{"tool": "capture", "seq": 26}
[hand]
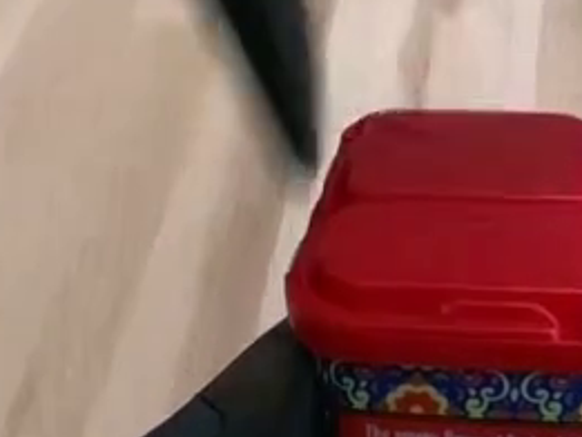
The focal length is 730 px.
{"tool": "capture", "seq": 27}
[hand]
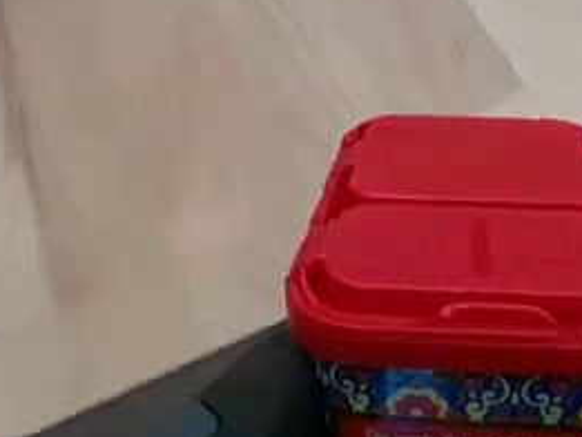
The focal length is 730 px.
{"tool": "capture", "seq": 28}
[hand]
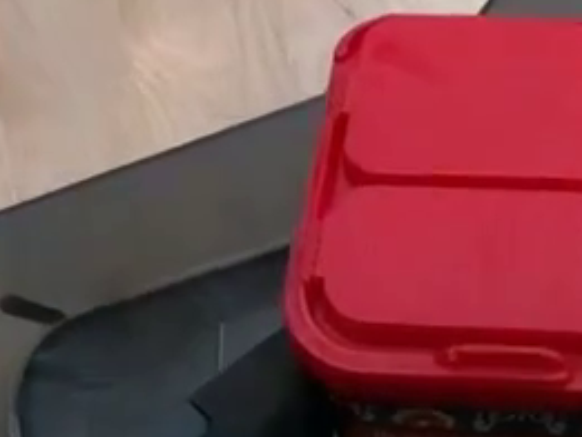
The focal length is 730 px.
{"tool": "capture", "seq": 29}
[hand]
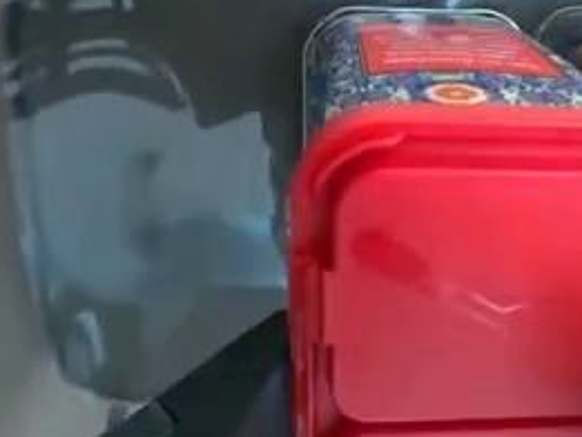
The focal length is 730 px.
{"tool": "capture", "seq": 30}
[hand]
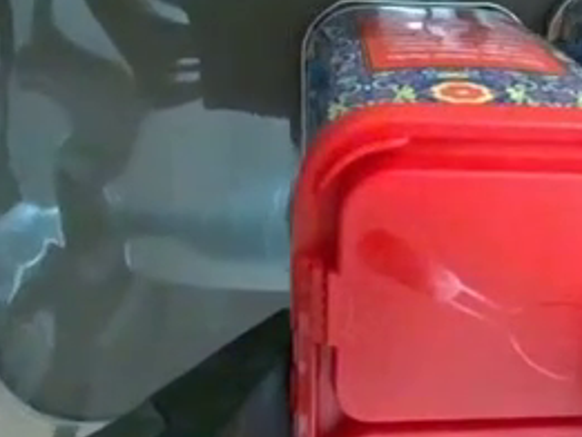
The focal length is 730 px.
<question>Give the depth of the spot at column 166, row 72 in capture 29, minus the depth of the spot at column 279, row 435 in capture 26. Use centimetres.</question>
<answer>10.8</answer>
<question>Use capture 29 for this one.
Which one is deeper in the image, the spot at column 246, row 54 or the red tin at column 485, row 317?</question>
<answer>spot at column 246, row 54</answer>
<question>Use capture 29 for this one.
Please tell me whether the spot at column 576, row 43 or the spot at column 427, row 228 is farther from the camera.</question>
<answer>spot at column 576, row 43</answer>
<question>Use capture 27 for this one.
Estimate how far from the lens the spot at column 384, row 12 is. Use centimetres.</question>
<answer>28.4</answer>
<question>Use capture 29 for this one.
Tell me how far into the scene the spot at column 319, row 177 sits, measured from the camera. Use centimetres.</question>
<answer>7.4</answer>
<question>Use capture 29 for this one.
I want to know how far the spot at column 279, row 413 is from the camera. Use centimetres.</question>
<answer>8.4</answer>
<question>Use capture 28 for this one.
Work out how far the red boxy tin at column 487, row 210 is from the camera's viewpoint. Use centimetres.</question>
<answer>8.0</answer>
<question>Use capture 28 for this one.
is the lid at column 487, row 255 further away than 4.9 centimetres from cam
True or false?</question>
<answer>True.</answer>
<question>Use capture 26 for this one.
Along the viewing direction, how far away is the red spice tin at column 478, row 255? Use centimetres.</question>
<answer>8.5</answer>
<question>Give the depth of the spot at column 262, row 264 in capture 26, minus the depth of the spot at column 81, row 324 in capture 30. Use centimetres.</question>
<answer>8.1</answer>
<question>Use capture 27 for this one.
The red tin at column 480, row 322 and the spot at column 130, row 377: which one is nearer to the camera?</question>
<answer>red tin at column 480, row 322</answer>
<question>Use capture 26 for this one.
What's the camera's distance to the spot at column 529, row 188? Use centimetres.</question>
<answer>9.5</answer>
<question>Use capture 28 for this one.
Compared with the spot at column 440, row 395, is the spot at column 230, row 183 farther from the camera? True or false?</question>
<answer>True.</answer>
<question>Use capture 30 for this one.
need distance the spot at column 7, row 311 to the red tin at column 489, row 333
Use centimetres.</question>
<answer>13.8</answer>
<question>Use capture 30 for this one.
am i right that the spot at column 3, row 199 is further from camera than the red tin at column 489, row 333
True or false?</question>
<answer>True.</answer>
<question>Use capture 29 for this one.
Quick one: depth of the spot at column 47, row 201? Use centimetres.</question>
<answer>18.9</answer>
